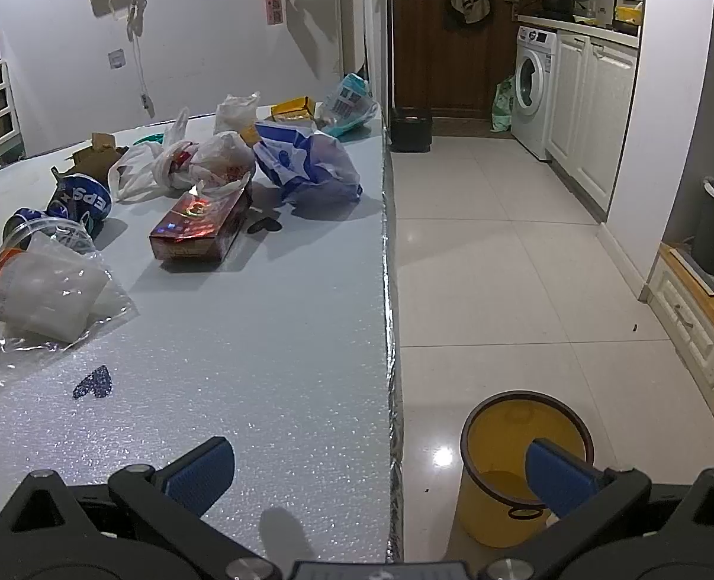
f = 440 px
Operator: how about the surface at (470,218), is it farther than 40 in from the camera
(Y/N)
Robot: Y
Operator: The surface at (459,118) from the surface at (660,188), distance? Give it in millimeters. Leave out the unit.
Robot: 2112
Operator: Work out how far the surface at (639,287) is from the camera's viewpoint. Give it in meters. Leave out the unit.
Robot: 1.408
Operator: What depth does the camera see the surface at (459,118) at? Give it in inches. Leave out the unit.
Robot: 123.0
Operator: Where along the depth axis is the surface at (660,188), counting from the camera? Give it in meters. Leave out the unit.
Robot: 1.249
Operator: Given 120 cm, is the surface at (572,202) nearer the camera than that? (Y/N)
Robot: N
